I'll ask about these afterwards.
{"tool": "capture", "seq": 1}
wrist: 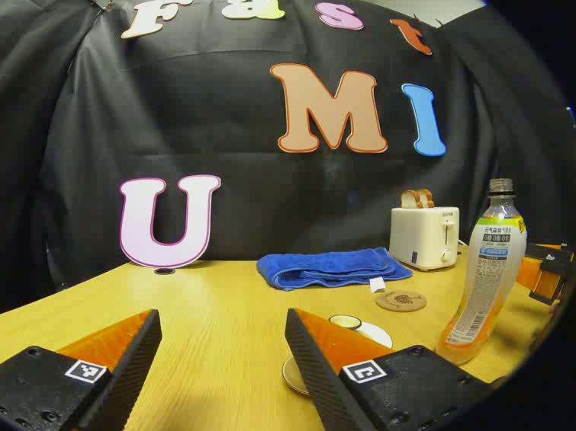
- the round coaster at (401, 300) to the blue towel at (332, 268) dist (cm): 18.5
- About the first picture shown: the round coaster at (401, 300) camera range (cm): 37.4
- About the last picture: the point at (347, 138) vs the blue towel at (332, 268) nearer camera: blue towel at (332, 268)
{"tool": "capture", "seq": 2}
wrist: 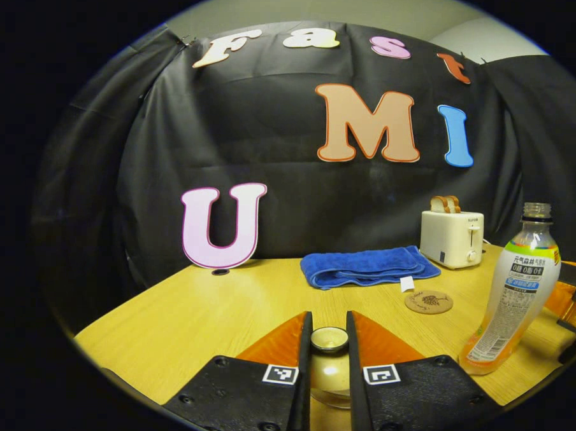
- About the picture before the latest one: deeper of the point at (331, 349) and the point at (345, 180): point at (345, 180)
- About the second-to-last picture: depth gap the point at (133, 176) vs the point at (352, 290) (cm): 17.6
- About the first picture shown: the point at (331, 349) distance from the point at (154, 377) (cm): 17.3
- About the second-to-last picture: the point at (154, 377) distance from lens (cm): 15.2
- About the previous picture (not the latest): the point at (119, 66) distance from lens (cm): 58.2
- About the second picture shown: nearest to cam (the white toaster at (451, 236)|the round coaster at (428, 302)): round coaster
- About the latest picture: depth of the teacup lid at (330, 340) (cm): 10.7
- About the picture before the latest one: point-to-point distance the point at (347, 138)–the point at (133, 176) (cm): 68.8
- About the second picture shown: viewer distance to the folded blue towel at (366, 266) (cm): 44.4
